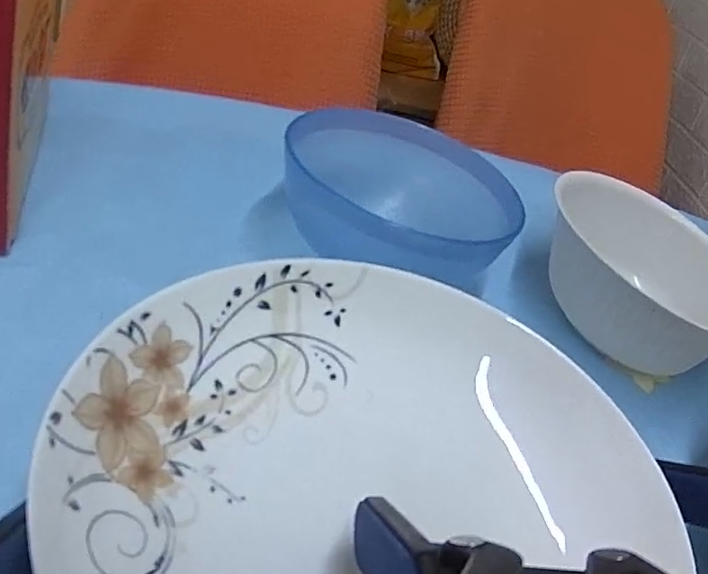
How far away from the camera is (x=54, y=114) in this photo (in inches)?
12.11

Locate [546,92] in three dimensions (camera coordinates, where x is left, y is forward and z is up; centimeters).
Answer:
(-26.6, 86.1, 26.3)

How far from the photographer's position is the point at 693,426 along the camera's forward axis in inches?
10.72

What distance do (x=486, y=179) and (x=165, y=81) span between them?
1.805ft

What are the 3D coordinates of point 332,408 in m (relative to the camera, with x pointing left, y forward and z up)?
(0.006, 0.194, -0.035)

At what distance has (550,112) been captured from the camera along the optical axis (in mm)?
874

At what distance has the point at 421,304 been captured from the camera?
21.0 cm

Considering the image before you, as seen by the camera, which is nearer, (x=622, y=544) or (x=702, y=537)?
(x=622, y=544)

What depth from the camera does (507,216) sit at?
0.899ft

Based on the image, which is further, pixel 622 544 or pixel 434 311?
pixel 434 311

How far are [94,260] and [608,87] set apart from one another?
844 millimetres

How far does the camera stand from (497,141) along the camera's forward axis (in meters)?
0.867

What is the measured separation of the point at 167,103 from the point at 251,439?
0.769ft

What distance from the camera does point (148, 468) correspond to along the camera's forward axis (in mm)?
155

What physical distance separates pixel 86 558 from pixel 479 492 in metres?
0.114

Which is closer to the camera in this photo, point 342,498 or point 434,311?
point 342,498

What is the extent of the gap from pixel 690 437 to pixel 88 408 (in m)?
0.246

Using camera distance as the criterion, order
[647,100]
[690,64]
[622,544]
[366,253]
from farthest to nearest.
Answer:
[690,64]
[647,100]
[366,253]
[622,544]

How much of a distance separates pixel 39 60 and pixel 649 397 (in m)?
0.295

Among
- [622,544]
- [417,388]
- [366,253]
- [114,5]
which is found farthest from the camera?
[114,5]

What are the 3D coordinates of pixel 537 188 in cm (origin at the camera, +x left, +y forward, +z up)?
(-11.4, 40.4, 6.2)

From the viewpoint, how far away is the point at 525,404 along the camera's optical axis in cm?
20.5

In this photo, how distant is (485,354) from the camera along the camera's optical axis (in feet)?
0.690
